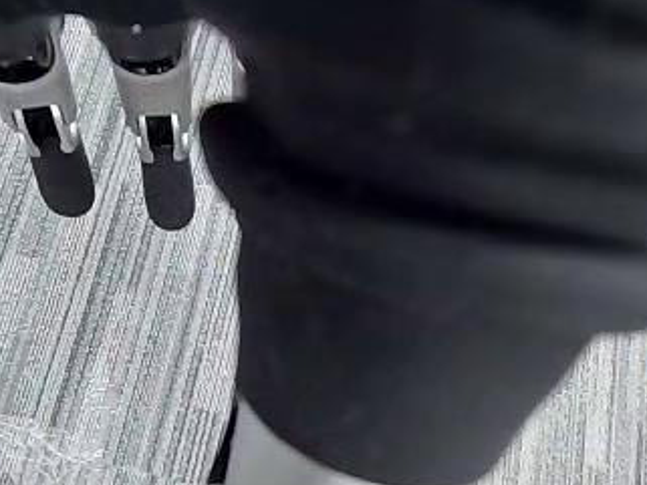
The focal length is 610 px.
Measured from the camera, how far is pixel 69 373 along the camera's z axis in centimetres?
53.6

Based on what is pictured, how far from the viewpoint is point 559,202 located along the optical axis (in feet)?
0.161

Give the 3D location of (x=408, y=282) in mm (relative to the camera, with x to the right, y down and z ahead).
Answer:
(7, 3, 51)

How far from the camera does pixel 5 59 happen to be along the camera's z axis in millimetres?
109

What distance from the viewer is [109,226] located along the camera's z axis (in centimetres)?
59.8

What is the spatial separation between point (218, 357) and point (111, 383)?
0.114 metres

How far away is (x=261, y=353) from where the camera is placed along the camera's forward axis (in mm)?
61

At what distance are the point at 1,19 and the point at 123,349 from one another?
0.540m

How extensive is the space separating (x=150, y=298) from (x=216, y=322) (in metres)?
0.074

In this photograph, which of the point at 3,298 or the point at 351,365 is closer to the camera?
the point at 351,365

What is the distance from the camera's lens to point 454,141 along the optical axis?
47mm

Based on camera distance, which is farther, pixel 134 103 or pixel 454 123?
pixel 134 103

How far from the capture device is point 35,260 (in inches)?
21.77

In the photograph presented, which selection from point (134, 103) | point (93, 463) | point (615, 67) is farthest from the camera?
point (93, 463)

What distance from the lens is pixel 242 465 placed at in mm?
83

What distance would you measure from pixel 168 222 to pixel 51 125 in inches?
1.92

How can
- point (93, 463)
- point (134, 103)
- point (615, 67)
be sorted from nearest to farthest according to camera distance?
point (615, 67)
point (134, 103)
point (93, 463)

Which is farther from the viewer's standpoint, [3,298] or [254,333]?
[3,298]

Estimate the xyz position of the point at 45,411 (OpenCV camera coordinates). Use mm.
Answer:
(-253, 153, 516)

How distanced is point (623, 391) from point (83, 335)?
786 millimetres

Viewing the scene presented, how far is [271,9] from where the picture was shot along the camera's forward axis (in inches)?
1.91

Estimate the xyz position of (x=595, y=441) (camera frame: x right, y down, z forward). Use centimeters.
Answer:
(37.9, 28.2, 88.2)
